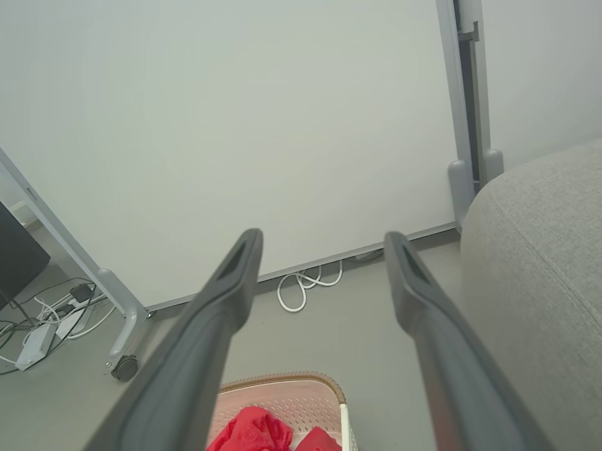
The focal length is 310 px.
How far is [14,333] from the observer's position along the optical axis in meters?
1.301

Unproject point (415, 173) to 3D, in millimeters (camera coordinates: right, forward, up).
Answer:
(260, 681, 119)

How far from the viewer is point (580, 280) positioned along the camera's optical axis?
0.225 meters

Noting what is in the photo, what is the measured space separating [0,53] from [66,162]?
0.230 metres

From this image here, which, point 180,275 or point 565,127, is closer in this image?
point 565,127

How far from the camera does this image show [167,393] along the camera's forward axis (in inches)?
2.33

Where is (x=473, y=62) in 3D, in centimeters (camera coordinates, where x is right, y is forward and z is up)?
(32.9, 55.4, 31.2)

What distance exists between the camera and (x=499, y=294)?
1.043 ft

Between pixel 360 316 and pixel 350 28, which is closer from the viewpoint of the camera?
pixel 350 28

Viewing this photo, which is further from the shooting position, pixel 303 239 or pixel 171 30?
pixel 303 239

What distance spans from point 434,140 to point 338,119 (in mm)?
212

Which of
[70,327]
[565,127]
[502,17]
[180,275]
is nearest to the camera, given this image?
[502,17]

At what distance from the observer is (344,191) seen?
2.343ft

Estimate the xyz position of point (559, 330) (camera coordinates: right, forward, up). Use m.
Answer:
(0.207, 0.227, -0.085)

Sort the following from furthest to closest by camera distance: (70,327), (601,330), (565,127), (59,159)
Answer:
(70,327) → (59,159) → (565,127) → (601,330)

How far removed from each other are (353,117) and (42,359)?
50.09 inches

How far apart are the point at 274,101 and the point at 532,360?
58.0 centimetres

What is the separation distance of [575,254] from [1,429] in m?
1.338

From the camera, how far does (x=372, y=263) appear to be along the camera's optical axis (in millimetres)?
849

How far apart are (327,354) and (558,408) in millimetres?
484

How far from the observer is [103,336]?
1.054 m

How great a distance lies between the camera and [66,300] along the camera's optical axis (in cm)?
135.4

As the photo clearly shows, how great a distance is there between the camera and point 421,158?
66.3 centimetres
